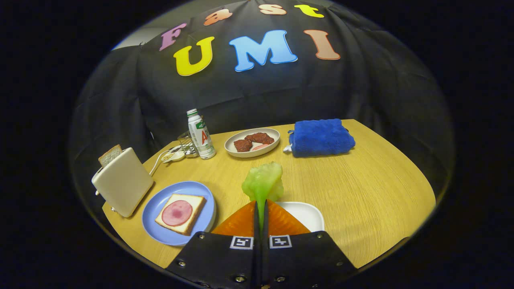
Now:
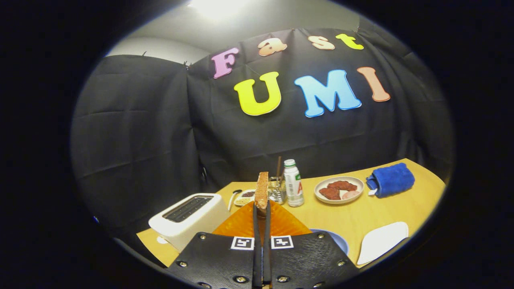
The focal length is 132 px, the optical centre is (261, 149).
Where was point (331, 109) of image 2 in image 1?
[262, 63]
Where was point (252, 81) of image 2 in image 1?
[189, 47]
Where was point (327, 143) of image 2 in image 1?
[254, 96]
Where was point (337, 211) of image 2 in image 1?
[240, 163]
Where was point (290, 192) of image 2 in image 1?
[195, 142]
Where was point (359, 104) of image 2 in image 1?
[294, 59]
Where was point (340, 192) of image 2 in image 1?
[253, 144]
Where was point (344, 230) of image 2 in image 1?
[236, 184]
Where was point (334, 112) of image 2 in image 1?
[265, 65]
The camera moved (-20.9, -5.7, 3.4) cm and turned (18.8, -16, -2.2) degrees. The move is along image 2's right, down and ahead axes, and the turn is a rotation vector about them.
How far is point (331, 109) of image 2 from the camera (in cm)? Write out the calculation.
In image 1: (262, 63)
Lens distortion: too large to triangulate
Estimated depth ≈ 64.5 cm
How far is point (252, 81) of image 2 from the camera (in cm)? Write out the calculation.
In image 1: (189, 47)
Lens distortion: too large to triangulate
Estimated depth ≈ 80.7 cm
